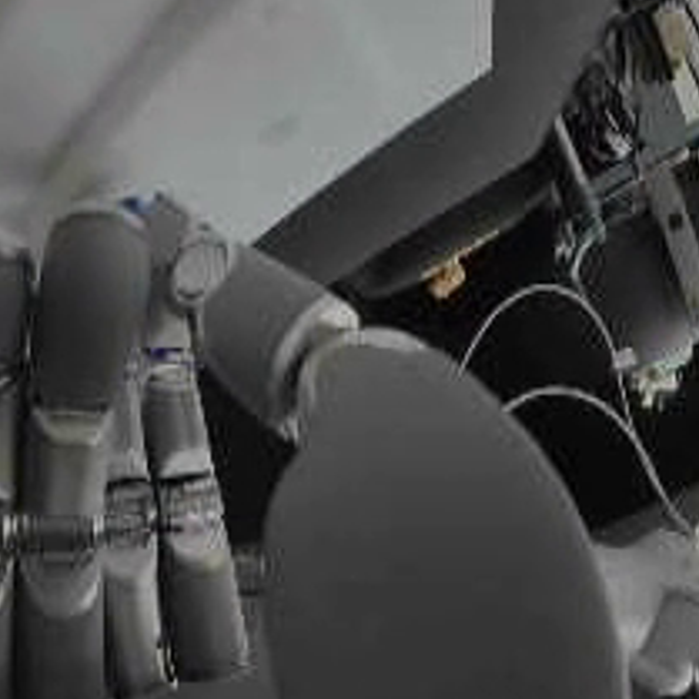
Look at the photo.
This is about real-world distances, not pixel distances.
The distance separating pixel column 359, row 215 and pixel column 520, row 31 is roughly 0.196 metres.
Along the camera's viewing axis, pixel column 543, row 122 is 0.395 metres out.
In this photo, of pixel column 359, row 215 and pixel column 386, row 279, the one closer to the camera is pixel column 359, row 215.
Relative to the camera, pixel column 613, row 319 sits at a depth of 1.121 metres.
